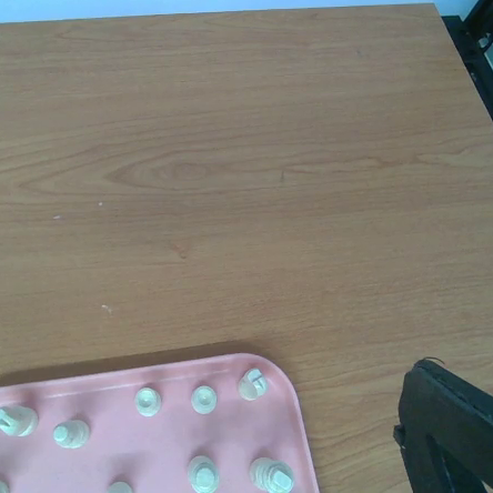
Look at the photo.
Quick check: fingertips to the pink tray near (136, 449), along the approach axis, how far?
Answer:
11.2 cm from the fingertips.
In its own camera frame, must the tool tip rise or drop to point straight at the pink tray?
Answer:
Shift down, then it points at the pink tray.
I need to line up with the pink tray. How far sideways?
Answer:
3.8 cm left, more or less.
